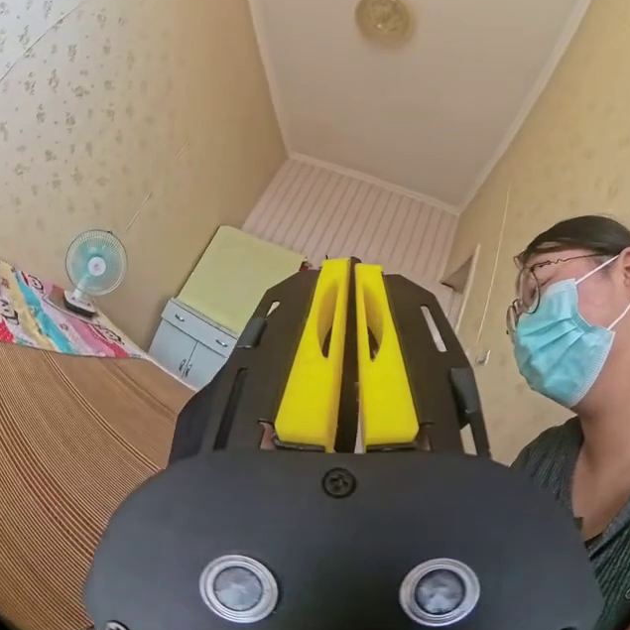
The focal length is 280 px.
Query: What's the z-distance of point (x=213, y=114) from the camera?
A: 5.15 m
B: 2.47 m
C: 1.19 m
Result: B
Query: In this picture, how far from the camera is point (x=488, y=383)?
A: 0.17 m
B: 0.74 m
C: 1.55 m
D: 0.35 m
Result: C
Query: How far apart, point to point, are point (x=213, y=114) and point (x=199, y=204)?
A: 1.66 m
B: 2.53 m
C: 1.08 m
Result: C
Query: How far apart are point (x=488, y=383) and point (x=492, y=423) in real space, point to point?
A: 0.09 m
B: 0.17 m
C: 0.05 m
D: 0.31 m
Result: D
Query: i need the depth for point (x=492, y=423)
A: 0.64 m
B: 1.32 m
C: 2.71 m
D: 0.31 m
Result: B
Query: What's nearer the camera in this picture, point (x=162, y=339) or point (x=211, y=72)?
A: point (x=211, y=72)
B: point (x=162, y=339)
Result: A
